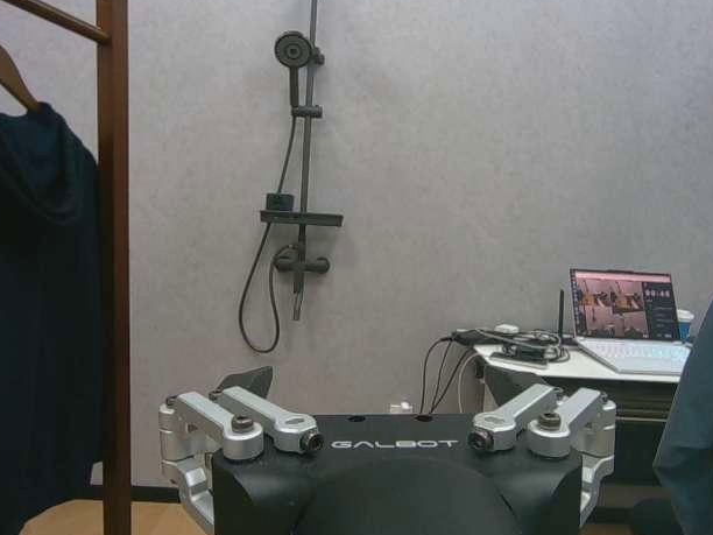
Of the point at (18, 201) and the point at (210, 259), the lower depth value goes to the point at (18, 201).
